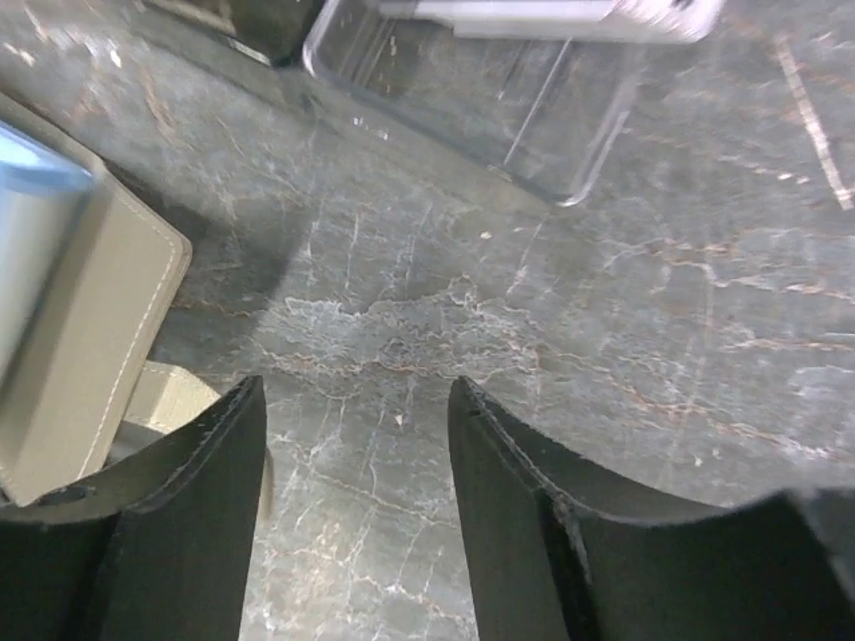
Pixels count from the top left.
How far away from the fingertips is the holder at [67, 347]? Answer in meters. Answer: The gap is 0.125m.
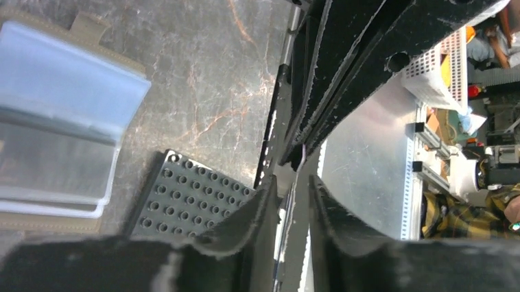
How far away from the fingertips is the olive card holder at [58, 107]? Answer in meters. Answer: The gap is 0.207m.
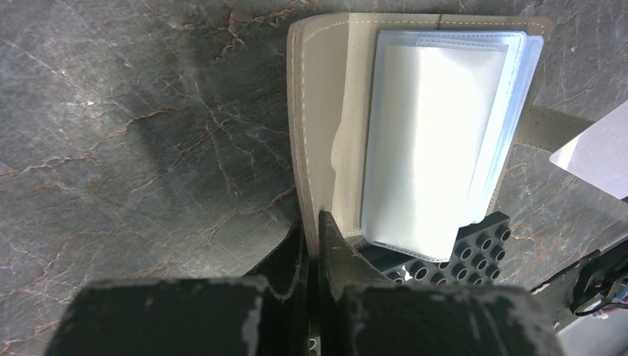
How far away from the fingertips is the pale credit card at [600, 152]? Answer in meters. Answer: The gap is 0.122m.
